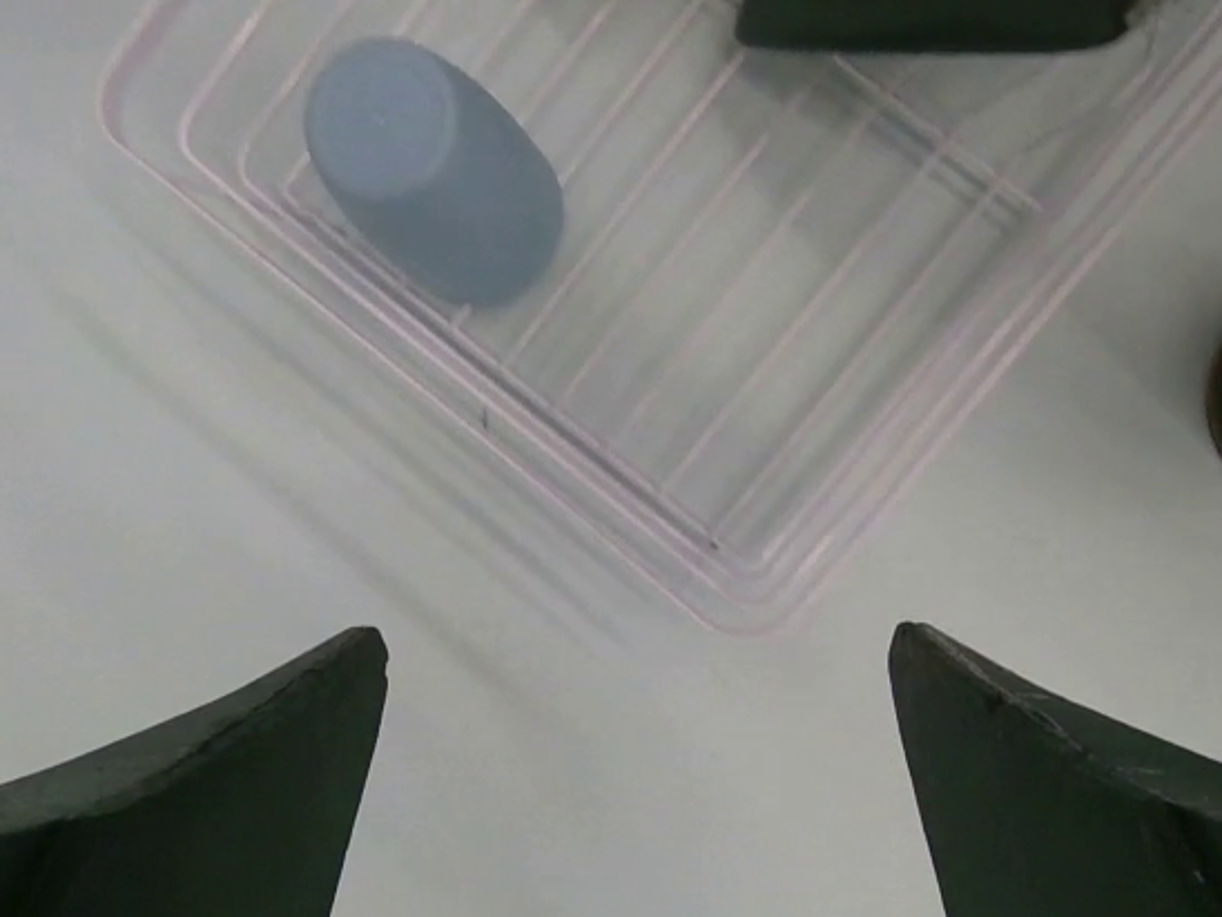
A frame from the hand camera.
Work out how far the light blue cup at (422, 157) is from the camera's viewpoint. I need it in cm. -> 27.6 centimeters
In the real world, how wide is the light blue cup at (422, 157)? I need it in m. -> 0.065 meters
